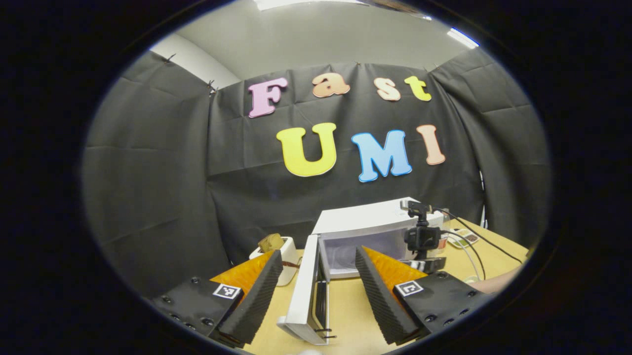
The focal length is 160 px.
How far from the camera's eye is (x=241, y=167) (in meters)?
0.861

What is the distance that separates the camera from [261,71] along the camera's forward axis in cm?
192.9

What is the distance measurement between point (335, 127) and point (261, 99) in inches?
23.45

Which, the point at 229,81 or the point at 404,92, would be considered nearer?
the point at 404,92

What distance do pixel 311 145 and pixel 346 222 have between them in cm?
57.5

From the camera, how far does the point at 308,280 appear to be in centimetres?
24.2

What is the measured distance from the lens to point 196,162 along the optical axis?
0.724 m

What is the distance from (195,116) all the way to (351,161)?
42.59 inches

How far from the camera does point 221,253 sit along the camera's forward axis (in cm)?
74.7

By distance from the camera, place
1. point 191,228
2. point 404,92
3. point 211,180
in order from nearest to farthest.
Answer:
point 191,228 < point 211,180 < point 404,92

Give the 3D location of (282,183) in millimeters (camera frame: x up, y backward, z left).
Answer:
(-22, -867, 190)

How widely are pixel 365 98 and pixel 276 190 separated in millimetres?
916

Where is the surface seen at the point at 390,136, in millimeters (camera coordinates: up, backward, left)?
(317, -903, -478)

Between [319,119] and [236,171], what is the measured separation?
0.630m

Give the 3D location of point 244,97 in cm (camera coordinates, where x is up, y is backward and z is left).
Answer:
(71.0, -95.5, 55.0)

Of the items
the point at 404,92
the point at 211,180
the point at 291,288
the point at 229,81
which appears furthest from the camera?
the point at 229,81

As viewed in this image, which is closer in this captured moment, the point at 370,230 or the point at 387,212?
the point at 370,230

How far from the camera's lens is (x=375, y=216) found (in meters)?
0.523

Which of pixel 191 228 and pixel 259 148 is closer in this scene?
pixel 191 228

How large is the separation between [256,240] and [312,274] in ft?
2.272

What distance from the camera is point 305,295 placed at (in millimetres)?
196

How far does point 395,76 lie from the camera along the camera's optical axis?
0.949 meters

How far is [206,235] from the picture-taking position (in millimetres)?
687
